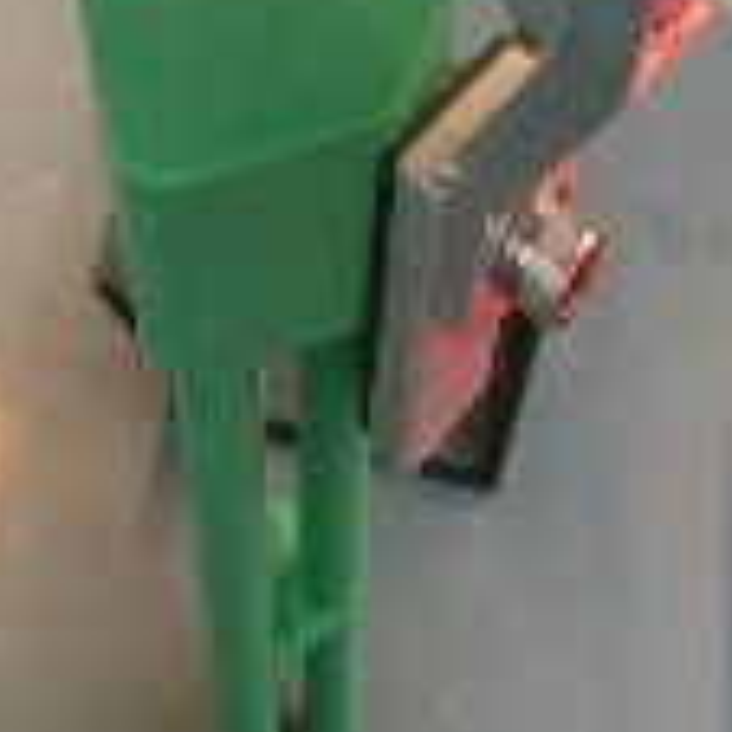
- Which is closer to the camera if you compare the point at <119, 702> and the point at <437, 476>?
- The point at <119, 702>
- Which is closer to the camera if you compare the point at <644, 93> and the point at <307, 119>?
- The point at <307, 119>
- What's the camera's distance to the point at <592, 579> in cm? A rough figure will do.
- 26 cm
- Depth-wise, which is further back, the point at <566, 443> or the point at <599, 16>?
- The point at <566, 443>
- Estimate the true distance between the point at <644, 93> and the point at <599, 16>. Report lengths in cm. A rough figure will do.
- 26 cm
